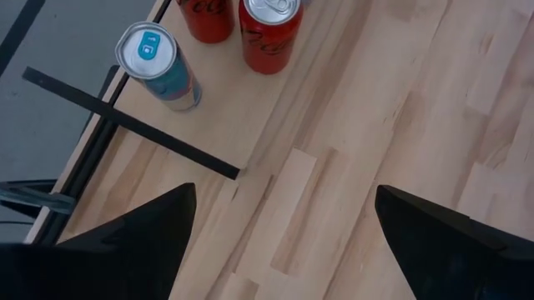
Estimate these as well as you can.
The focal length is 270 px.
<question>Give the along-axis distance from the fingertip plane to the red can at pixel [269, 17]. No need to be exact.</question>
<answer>The red can at pixel [269, 17] is 184 mm ahead.</answer>
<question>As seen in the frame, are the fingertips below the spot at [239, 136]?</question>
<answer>Yes.</answer>
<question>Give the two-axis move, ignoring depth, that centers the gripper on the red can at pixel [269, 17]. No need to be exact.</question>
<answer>10 mm to the left and 89 mm up to line up with the red can at pixel [269, 17].</answer>
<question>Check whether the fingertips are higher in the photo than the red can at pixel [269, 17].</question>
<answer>No.</answer>
